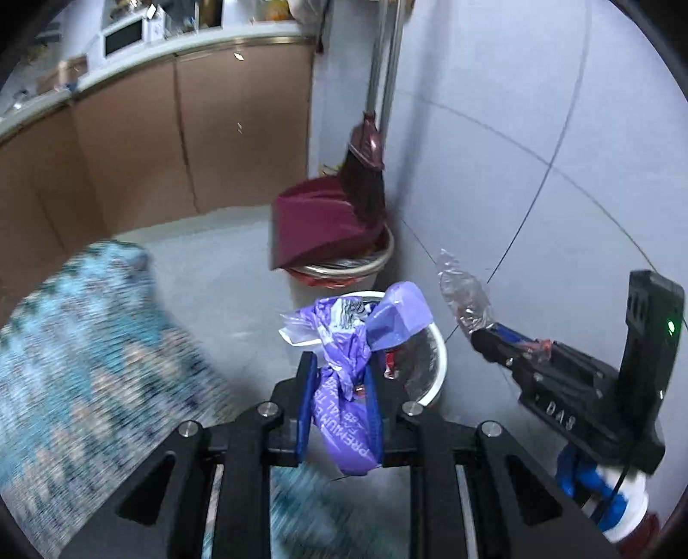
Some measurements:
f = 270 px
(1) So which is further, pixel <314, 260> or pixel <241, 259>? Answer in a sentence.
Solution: Pixel <241, 259> is farther.
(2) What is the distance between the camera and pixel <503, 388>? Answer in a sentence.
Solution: It's 37.4 centimeters away.
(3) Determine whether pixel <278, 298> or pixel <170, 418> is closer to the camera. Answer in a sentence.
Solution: That's pixel <170, 418>.
